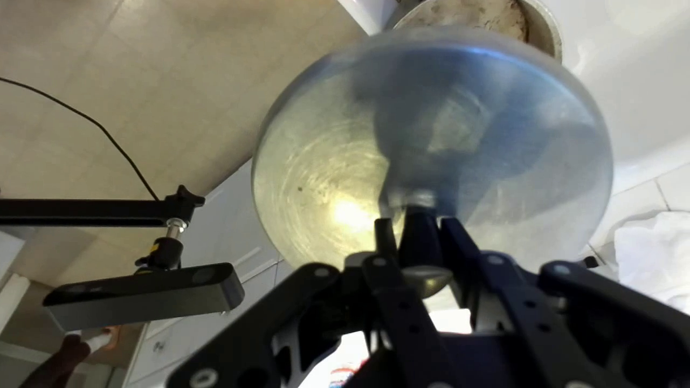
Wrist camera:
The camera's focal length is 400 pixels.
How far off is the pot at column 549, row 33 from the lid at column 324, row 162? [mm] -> around 247 mm
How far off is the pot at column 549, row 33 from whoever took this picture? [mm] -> around 306 mm
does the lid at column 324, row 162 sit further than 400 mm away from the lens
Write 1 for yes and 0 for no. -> 0
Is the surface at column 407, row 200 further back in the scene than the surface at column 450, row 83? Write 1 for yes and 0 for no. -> 1
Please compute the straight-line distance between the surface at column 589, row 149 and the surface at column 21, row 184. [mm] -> around 2155 mm
